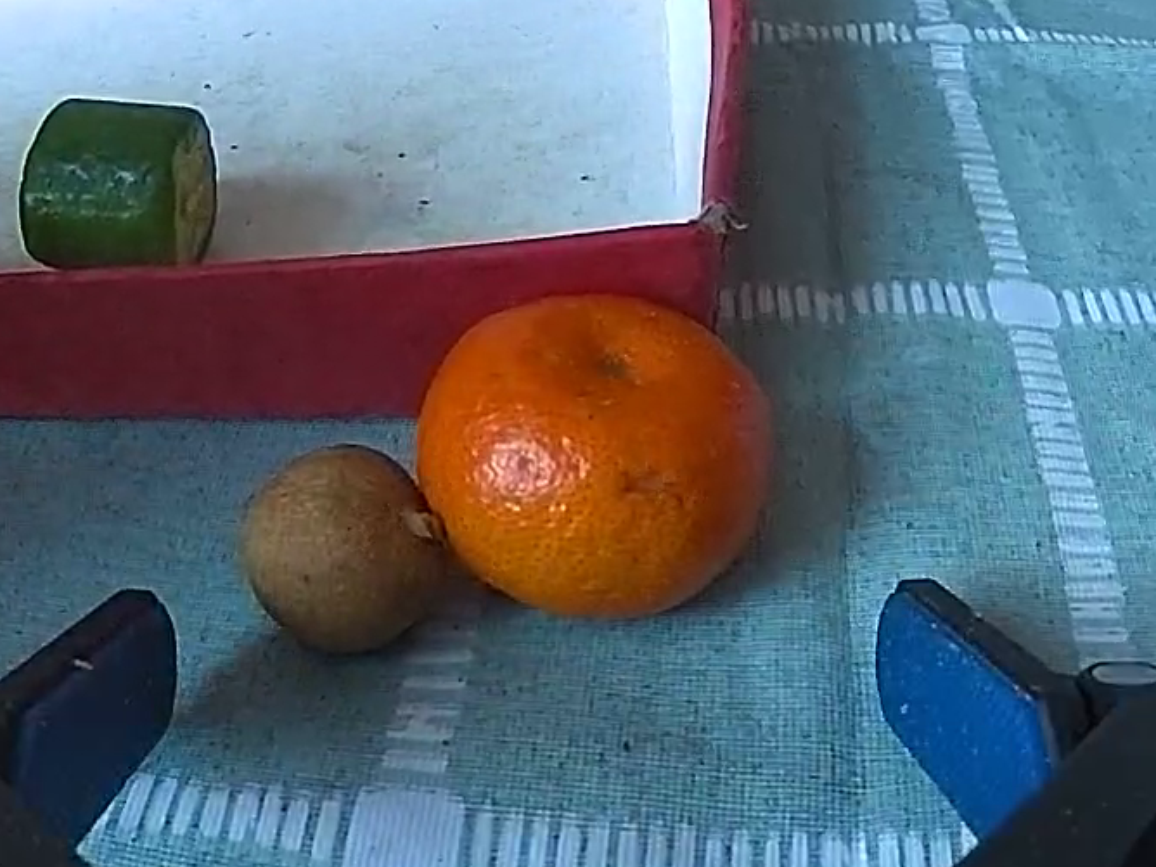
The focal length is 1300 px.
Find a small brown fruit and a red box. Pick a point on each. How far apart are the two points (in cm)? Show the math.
Small brown fruit: at (345, 549), depth ≈ 15.2 cm
Red box: at (459, 64), depth ≈ 28.5 cm
Difference across the image ≈ 8.2 cm
Depth difference = 28.5 - 15.2 = 13.3 cm
Total distance = √(difference across the image² + depth difference²) = √(8.2² + 13.3²) = 15.6 cm
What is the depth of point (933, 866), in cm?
12.9
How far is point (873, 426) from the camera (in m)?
0.187
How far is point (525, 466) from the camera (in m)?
0.147
